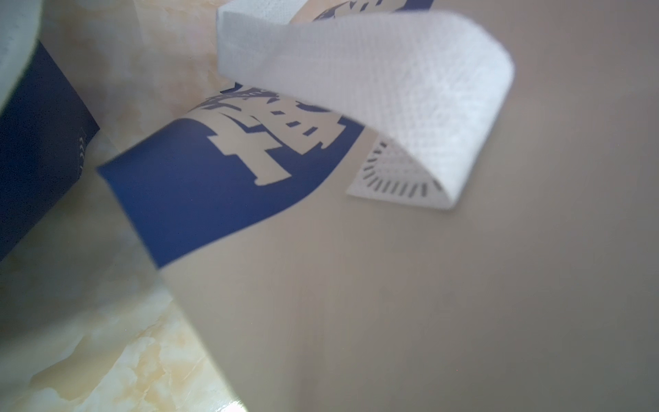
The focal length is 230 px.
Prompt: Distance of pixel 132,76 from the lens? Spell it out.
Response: Eight inches.

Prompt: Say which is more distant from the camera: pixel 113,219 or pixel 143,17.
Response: Pixel 143,17.

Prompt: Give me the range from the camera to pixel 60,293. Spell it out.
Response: Six inches.

